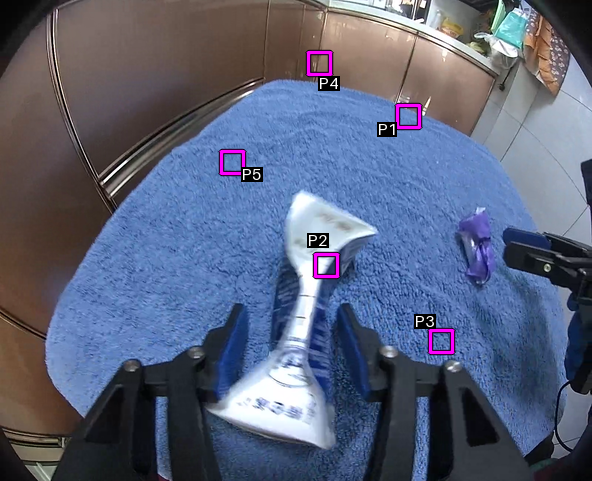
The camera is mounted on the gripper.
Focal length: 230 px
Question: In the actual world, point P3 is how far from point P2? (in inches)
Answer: A straight line from point P3 to point P2 would be 4.1 inches long.

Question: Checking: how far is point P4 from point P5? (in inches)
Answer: Straight-line distance, point P4 to point P5: 43.8 inches.

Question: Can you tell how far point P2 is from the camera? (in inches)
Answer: From the viewpoint of this photo, point P2 is 4.6 inches away.

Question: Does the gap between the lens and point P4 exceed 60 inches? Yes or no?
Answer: no

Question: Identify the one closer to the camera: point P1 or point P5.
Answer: Of point P1 and point P5, the lower depth value goes to point P5.

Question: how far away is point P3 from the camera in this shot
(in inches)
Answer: The range from the camera to point P3 is 5.0 inches.

